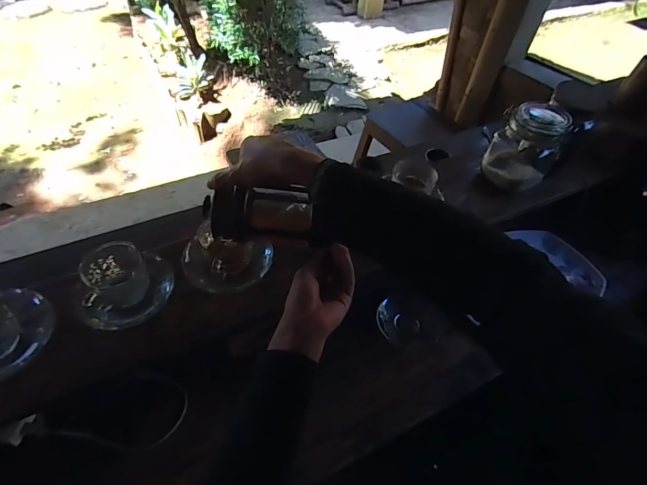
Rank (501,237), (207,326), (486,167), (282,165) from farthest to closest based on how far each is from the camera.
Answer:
(486,167) → (207,326) → (282,165) → (501,237)

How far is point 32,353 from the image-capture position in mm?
474

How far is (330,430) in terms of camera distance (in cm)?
58.2

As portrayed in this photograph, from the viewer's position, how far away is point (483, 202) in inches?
29.71

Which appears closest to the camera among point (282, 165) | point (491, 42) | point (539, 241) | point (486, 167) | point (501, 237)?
point (501, 237)

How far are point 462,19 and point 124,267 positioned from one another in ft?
4.978

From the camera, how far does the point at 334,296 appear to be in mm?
463

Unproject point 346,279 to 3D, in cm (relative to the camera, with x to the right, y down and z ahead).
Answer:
(2.9, 4.8, 47.1)

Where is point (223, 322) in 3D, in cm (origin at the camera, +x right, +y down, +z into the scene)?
(-16.0, 12.7, 57.3)

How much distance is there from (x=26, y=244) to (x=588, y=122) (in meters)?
2.473

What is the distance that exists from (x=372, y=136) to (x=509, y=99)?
0.501 meters

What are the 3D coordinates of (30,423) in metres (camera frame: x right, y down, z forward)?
(-0.456, 0.281, 0.551)

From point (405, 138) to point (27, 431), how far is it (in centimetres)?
149.6

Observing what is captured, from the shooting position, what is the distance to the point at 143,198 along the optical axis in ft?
7.034

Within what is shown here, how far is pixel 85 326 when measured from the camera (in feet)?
1.588

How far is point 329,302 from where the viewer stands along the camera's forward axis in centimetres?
45.2

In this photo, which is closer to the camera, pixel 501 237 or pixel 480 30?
pixel 501 237

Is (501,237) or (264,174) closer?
(501,237)

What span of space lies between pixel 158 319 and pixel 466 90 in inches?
57.91

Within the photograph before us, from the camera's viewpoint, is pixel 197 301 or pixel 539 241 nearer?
pixel 197 301

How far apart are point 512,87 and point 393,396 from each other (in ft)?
3.866

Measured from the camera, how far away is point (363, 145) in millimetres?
1576

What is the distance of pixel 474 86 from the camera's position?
1.450m
